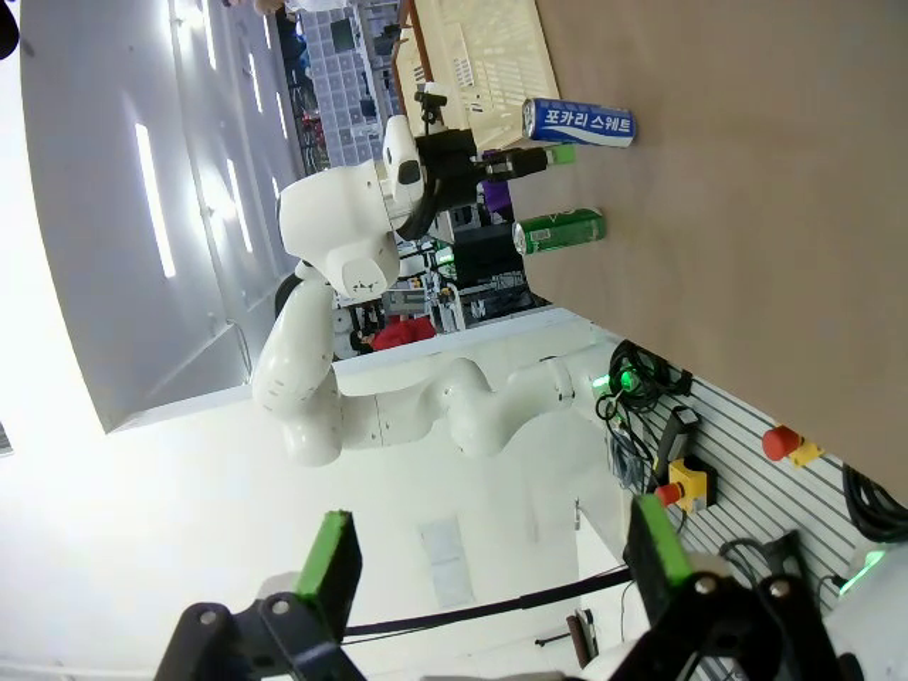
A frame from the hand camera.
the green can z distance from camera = 28.0 in
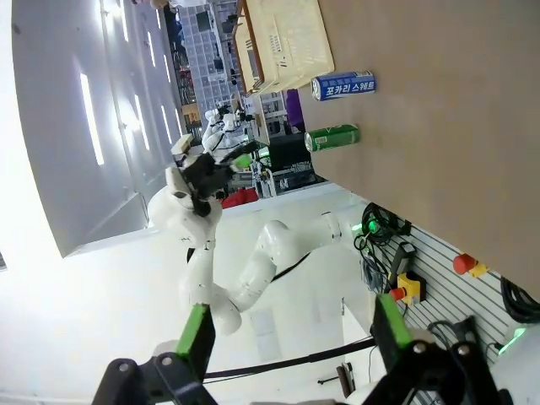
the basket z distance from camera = 27.7 in
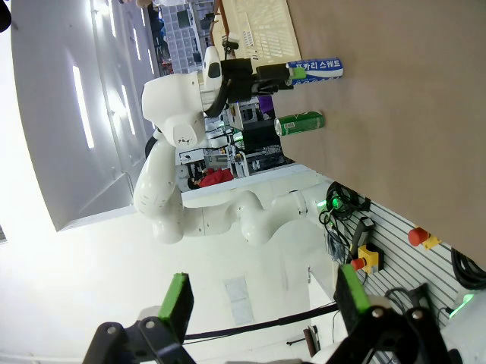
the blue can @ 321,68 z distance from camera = 21.3 in
